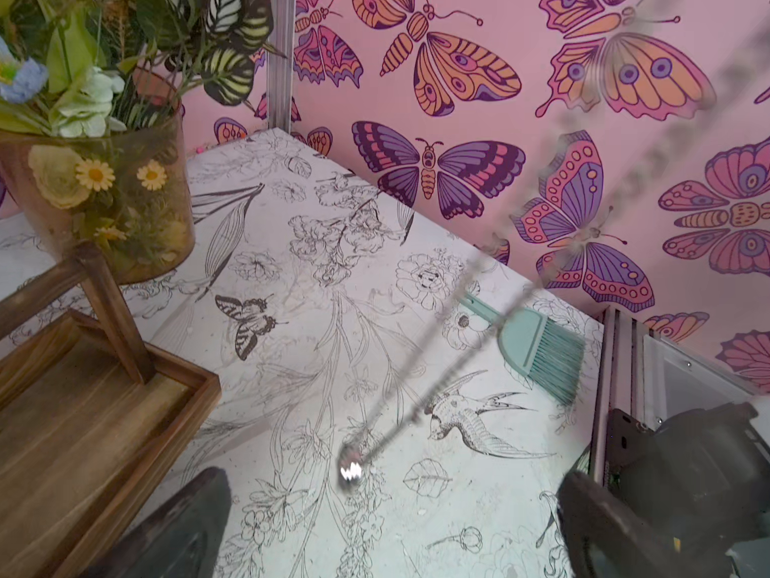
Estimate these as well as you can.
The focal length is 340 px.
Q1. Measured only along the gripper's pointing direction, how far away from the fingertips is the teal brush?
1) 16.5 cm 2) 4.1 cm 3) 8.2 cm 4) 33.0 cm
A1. 4) 33.0 cm

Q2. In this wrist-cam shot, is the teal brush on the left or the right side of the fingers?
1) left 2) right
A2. 2) right

